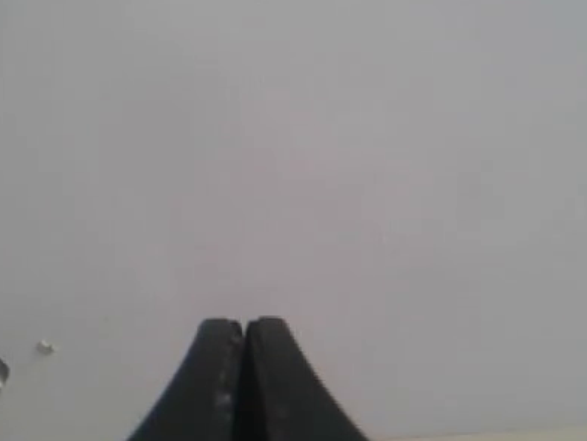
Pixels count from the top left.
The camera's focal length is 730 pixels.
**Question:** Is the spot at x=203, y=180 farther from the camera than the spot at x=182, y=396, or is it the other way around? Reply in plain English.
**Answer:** Given the spot at x=203, y=180 and the spot at x=182, y=396, the farther one from the lens is the spot at x=203, y=180.

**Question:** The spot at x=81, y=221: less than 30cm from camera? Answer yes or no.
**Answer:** No.

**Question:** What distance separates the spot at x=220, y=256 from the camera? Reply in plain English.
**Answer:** The depth of the spot at x=220, y=256 is 64.3cm.

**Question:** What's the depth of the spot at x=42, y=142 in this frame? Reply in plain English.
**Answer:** Seen from the camera, the spot at x=42, y=142 lies at a depth of 60.9cm.

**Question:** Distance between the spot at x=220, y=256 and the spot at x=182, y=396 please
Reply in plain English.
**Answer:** As the crow flies, the spot at x=220, y=256 to the spot at x=182, y=396 is 55.4cm.

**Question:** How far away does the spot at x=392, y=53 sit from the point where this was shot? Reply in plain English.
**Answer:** The depth of the spot at x=392, y=53 is 57.3cm.

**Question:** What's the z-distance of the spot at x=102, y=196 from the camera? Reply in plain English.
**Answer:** The camera depth at the spot at x=102, y=196 is 62.6cm.

